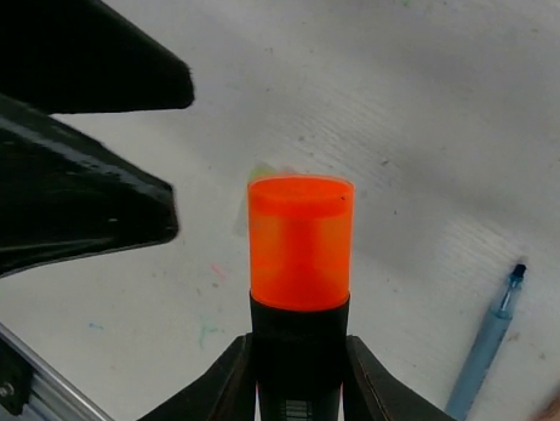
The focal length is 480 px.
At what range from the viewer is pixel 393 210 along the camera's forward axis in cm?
22.6

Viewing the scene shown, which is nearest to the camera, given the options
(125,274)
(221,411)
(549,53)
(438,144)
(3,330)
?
(221,411)

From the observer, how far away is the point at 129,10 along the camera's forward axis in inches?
10.62

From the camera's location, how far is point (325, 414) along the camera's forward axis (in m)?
0.136

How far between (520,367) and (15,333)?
1.359 ft

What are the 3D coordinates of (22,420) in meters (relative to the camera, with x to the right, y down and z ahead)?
(-0.253, 0.206, 0.462)

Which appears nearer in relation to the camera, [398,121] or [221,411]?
[221,411]

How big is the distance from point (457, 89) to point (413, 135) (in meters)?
0.026

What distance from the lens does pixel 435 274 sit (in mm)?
224

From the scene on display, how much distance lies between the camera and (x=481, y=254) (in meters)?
0.210

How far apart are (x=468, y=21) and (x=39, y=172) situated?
0.560ft

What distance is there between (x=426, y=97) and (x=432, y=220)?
0.180 feet

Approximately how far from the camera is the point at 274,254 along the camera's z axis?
116 mm

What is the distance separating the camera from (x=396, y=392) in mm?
91

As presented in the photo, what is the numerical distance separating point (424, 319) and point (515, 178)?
0.268 ft

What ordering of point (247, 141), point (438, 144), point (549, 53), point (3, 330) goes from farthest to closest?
point (3, 330) > point (247, 141) > point (438, 144) > point (549, 53)

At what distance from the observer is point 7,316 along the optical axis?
426 mm

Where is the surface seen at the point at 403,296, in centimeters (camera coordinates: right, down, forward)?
(6.2, 4.3, 23.5)

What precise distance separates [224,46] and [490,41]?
12.6 centimetres

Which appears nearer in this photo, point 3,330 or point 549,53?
point 549,53

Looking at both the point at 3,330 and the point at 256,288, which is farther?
the point at 3,330

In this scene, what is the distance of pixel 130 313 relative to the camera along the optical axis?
0.343m

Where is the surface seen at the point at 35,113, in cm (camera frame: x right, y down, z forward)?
(-4.2, -1.6, 8.5)
